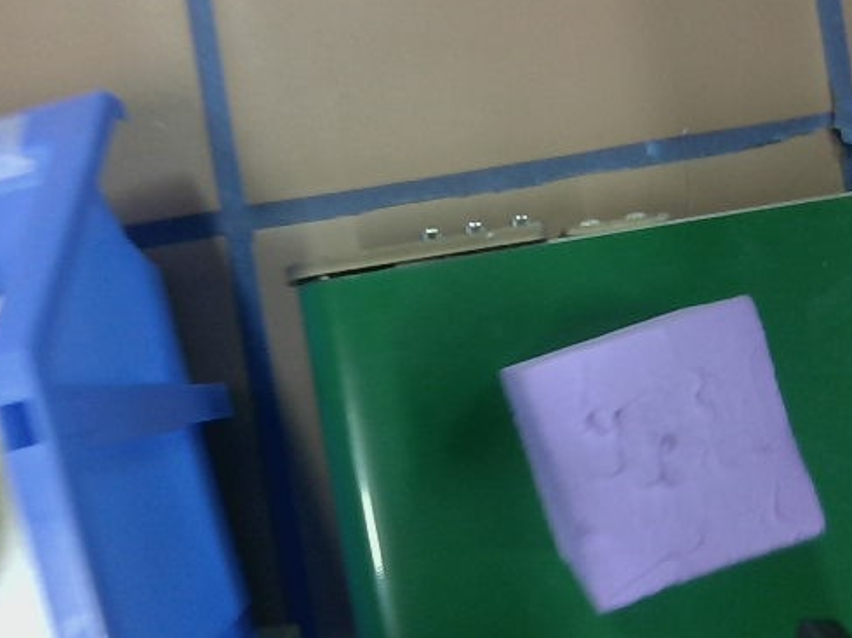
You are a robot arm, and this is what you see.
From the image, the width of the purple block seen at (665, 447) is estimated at 7 cm.
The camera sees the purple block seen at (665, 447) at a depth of 21 cm.
